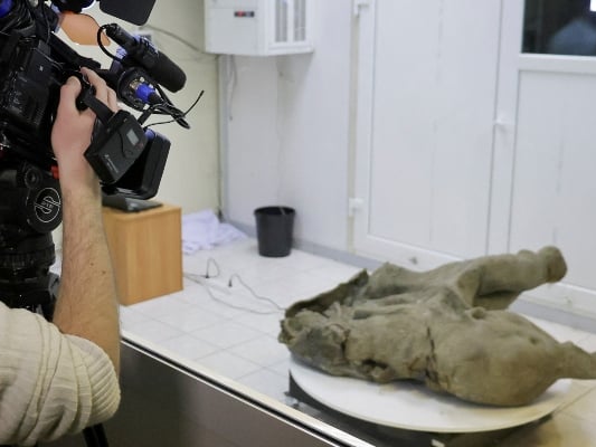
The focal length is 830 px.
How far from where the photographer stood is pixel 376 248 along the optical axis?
3.97 metres

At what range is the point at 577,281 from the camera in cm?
324

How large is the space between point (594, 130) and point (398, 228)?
106 centimetres

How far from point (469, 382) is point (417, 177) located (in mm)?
1730

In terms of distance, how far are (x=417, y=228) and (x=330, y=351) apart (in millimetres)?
1576

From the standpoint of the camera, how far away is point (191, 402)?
1183 mm

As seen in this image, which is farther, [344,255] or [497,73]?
[344,255]

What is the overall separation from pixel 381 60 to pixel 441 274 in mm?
1450

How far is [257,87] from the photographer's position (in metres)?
4.35

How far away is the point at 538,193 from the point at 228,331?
4.37 feet

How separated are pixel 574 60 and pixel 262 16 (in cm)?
149

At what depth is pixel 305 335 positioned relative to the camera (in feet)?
7.81

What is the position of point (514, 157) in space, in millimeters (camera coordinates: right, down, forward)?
(866, -266, 3344)

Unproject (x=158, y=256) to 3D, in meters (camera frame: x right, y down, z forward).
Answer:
(-0.61, 0.14, 3.59)

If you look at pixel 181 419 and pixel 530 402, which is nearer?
pixel 181 419

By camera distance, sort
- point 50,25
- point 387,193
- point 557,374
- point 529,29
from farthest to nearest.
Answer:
point 387,193
point 529,29
point 557,374
point 50,25

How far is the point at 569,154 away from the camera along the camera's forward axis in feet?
10.4

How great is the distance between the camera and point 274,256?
417 centimetres

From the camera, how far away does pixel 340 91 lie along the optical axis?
3960 millimetres

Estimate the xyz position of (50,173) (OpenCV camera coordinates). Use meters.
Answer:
(-0.31, -0.06, 1.04)

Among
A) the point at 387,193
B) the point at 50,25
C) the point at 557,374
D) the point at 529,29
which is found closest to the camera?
the point at 50,25

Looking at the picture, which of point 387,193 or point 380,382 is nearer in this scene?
point 380,382

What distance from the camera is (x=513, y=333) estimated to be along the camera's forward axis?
7.14 feet
